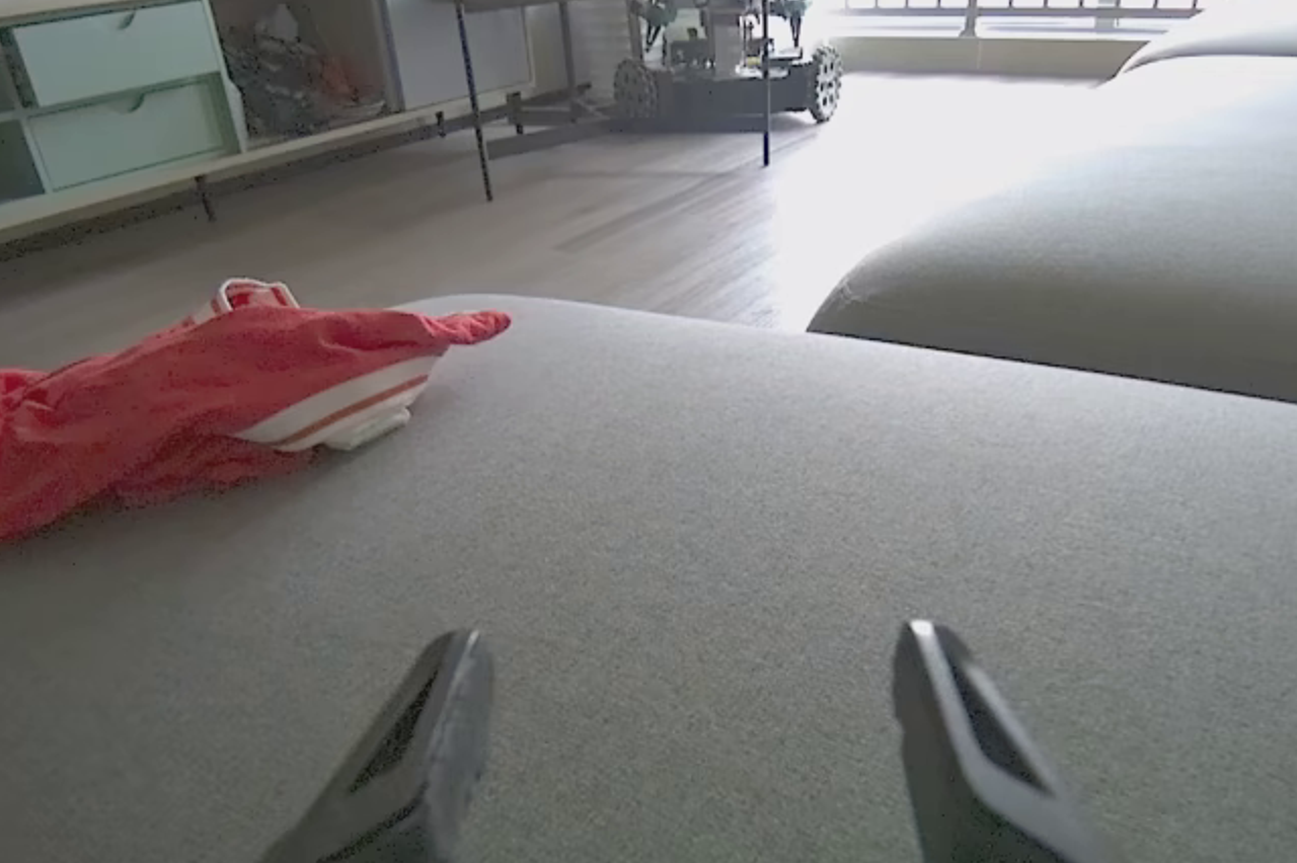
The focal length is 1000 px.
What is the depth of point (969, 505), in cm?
35.2
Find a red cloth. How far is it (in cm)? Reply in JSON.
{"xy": [21, 442], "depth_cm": 39.0}
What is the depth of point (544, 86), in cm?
314.4
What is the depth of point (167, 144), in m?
2.133
